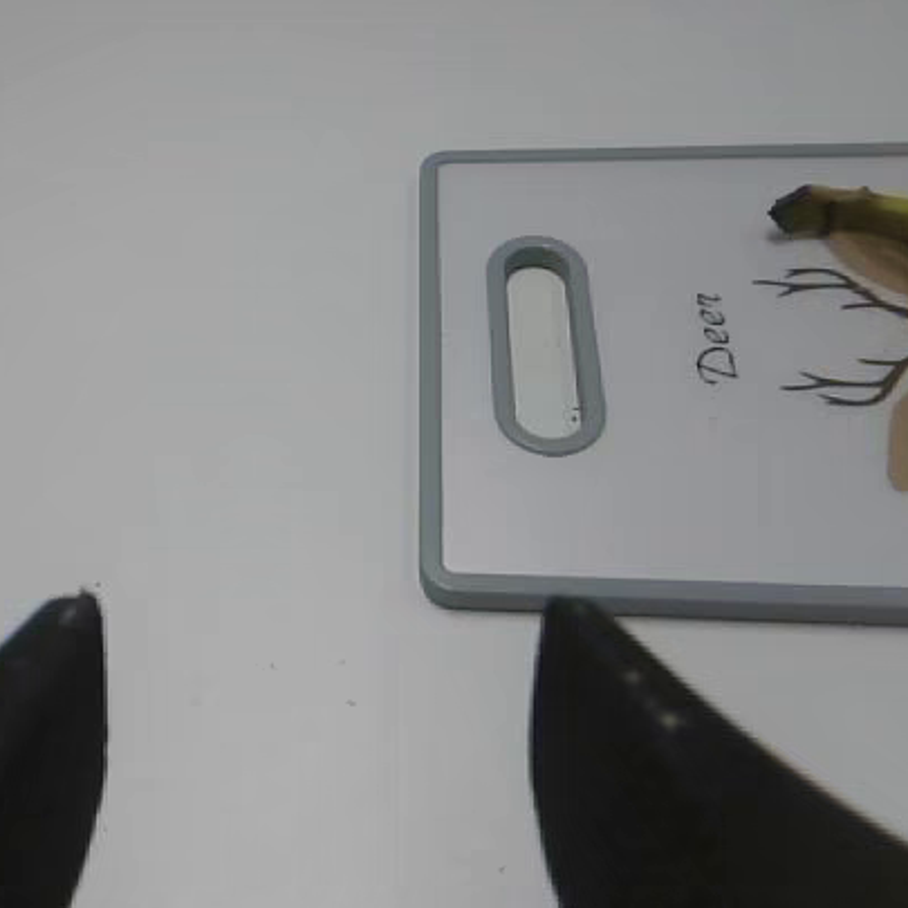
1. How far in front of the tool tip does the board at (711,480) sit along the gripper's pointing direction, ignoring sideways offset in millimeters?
246
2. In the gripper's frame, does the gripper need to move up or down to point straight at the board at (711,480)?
down
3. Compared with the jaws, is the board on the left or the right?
right
